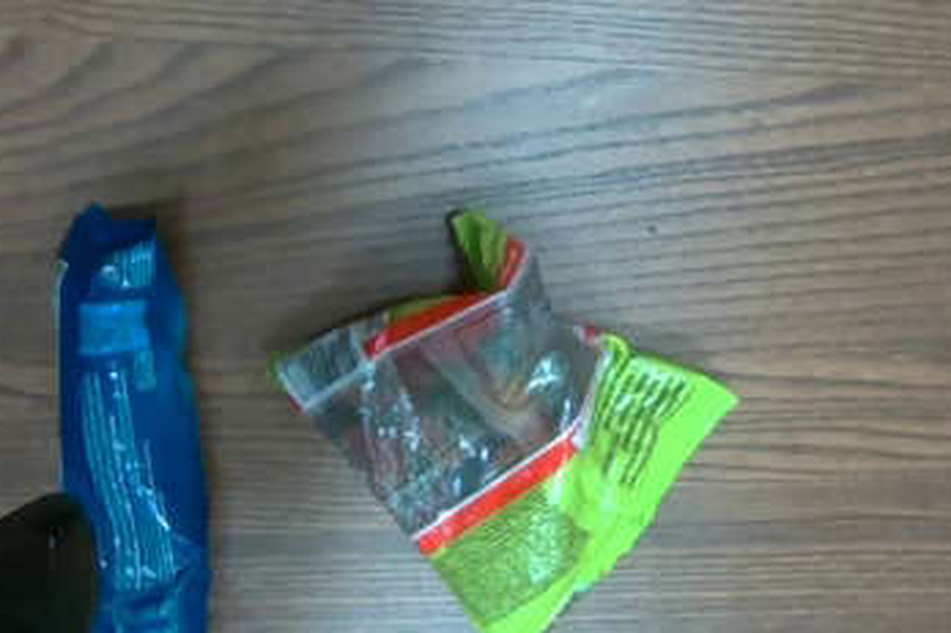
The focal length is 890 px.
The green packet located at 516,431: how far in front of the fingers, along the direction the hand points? 0.189 m from the fingertips.
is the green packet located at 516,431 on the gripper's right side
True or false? false
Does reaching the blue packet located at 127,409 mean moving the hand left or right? Left for the blue packet located at 127,409.
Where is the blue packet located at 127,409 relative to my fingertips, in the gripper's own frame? Move the gripper 0.146 m to the left, 0.116 m down and 0.175 m forward.
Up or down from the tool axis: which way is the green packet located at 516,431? Go down.
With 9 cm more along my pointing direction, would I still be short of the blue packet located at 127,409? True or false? true
